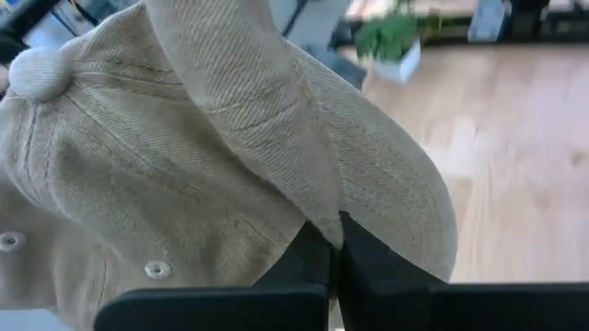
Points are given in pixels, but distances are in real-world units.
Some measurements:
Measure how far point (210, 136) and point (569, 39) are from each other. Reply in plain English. Measured point to point, point (210, 136) and point (569, 39) are 25.6 in apart.
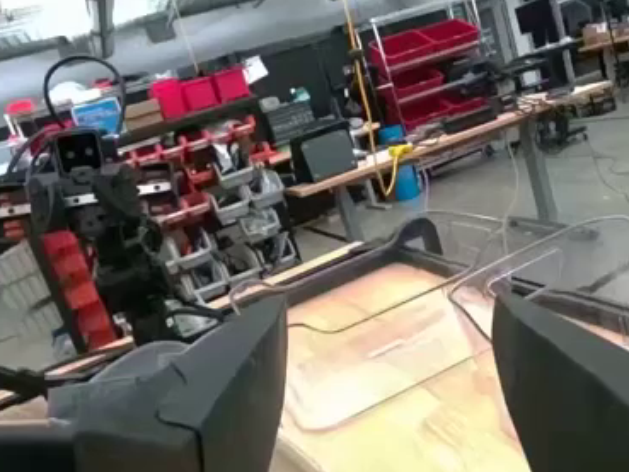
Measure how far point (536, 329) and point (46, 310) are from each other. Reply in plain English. Measured point to point, point (536, 329) and point (46, 310) are 115.6 in apart.
